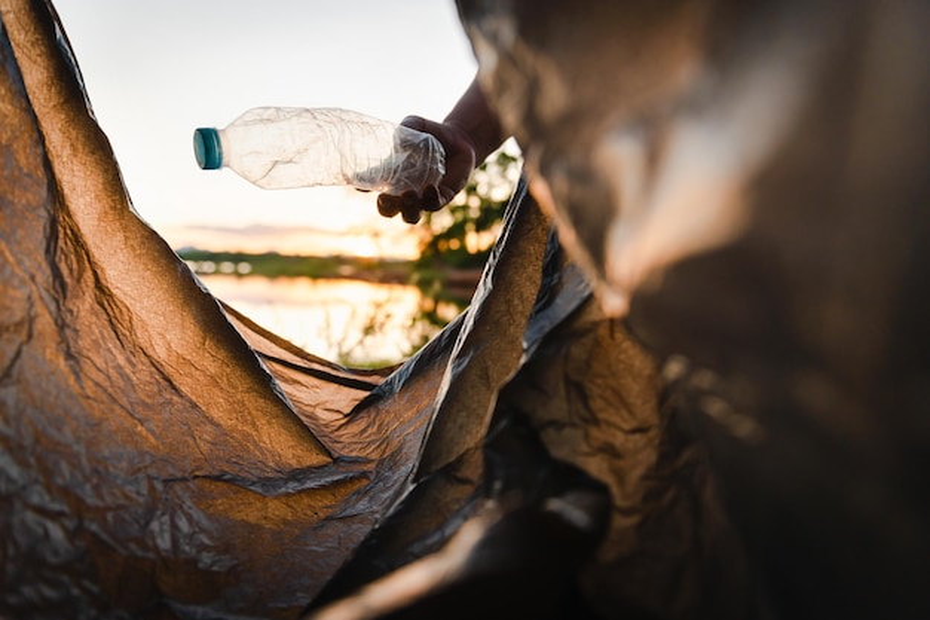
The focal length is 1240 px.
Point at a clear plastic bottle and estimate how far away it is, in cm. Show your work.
Position in the image: (321, 149)
Edge pixels: (193, 140), (443, 161)
Size in the image = √((443 − 193)² + (161 − 140)²) = 251 px
Physical size ≈ 20.5 cm
Distance = focal length × physical size / size in the image = 1240 × 20.5 / 251 = 101.3 cm
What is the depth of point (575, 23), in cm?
70.9
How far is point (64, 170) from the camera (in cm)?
84.8
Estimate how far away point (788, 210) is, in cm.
68.2
